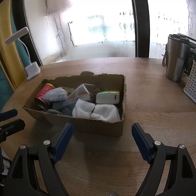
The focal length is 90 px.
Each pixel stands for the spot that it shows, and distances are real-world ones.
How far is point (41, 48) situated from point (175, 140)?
2.957ft

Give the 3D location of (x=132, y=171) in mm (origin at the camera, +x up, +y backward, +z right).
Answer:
(-133, -121, 60)

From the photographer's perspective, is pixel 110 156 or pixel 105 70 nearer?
pixel 110 156

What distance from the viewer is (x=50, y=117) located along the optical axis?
170 millimetres

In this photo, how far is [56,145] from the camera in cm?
7.0

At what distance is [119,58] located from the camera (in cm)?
44.3

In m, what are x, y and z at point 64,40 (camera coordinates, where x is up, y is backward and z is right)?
(0.371, -0.499, -0.219)

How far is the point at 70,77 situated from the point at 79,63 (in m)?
0.27

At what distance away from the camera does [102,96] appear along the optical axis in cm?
18.4

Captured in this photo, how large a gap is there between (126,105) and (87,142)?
0.424ft

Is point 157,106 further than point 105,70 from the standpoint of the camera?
No

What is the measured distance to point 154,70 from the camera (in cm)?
32.4

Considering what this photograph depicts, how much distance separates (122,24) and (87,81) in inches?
16.09

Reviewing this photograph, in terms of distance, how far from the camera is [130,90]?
26.4 centimetres

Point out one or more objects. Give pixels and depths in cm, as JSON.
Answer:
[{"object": "white-green packet", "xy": [107, 97], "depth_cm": 18.1}, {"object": "wooden table", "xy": [156, 105], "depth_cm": 20.8}, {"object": "open cardboard box", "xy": [103, 126], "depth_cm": 14.5}, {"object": "red can", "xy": [44, 93], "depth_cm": 23.2}, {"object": "steel tumbler", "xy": [175, 59], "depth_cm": 20.2}, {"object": "white desk lamp", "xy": [32, 70], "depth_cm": 48.4}]

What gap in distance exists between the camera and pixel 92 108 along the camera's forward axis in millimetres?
171

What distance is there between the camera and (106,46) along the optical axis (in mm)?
488

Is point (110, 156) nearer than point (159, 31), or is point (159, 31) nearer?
point (110, 156)
